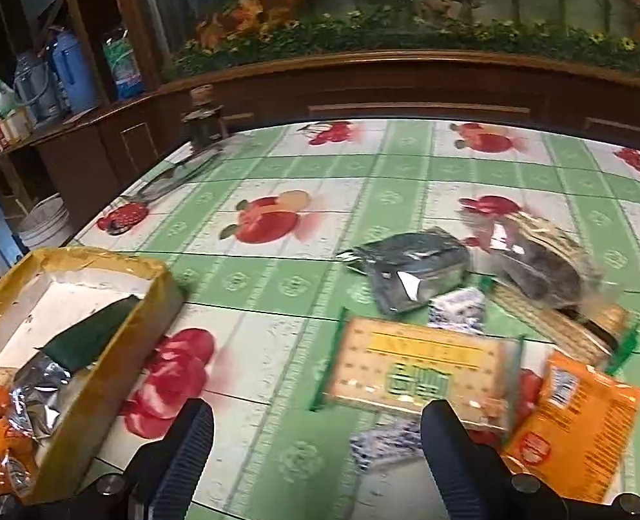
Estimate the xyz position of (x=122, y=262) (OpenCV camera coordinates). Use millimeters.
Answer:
(-158, -1, 291)

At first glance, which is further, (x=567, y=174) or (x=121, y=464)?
(x=567, y=174)

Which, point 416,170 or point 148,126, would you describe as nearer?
point 416,170

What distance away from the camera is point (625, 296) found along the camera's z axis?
0.741 ft

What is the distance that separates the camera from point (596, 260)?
260 millimetres

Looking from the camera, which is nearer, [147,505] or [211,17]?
[147,505]

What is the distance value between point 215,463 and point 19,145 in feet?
5.974

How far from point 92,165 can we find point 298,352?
144.6cm

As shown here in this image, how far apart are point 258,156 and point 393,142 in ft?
0.555

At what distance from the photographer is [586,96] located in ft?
2.965

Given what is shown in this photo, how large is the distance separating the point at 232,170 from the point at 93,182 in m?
1.217

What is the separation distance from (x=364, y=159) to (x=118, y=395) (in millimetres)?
344

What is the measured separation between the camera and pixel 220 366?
23.9 centimetres

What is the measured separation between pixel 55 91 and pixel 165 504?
69.64 inches

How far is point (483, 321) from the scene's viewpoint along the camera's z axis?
0.715 ft

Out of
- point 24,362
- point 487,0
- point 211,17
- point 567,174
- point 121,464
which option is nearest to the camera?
point 121,464

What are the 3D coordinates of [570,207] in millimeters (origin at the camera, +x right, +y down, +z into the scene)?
(234, -56, 318)

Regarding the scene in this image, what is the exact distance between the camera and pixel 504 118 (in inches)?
40.94

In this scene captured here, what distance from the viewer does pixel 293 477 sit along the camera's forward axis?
175 mm

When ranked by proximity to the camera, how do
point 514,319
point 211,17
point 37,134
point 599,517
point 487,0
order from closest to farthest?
point 599,517, point 514,319, point 487,0, point 211,17, point 37,134

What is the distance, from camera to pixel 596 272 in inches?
7.53

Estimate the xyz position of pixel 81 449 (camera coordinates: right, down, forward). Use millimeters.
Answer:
(-141, 107, 182)

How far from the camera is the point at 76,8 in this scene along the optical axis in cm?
104.9
